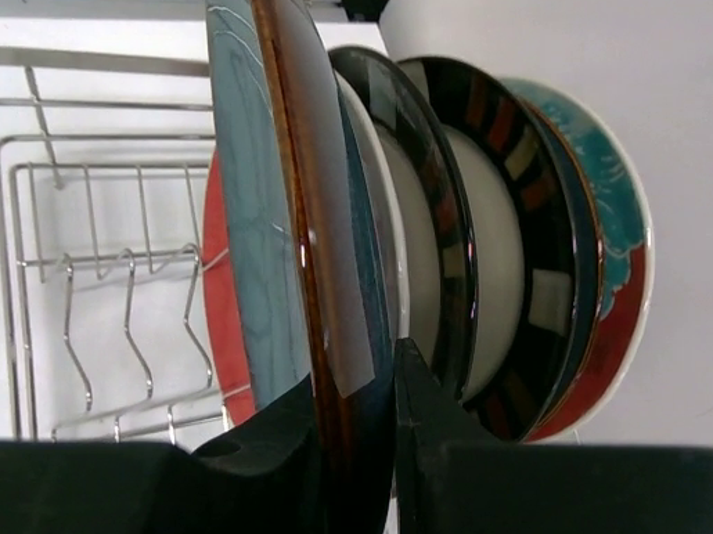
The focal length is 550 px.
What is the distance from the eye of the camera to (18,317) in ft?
1.11

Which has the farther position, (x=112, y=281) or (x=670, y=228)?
(x=112, y=281)

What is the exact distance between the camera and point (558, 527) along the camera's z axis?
30 millimetres

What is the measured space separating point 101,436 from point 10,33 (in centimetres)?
28.1

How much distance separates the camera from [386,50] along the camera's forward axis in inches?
20.09

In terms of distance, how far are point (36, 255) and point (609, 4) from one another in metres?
0.39

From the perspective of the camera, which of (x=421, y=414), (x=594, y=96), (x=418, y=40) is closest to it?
(x=421, y=414)

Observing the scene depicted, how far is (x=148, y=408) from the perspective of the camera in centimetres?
34.3

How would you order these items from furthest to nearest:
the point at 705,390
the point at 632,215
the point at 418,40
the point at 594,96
the point at 418,40 > the point at 594,96 > the point at 705,390 > the point at 632,215

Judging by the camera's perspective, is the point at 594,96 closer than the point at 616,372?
No

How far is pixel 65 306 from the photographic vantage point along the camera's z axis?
34.8 centimetres

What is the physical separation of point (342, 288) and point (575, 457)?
2.64 inches

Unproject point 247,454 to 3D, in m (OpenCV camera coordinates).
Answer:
(-0.014, 0.025, 0.072)

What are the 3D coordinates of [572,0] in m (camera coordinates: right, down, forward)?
(0.141, -0.174, 0.347)

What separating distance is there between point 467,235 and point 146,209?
0.867ft

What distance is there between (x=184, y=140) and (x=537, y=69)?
0.860 ft

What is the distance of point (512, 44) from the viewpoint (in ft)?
1.33

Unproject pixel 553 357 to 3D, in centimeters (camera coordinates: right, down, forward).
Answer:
(8.3, 3.8, 22.3)

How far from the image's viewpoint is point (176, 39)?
435 mm

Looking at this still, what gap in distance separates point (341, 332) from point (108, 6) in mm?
443

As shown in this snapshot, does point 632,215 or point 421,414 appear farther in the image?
point 632,215

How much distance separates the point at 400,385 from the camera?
10.5 centimetres

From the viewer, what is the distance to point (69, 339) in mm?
343
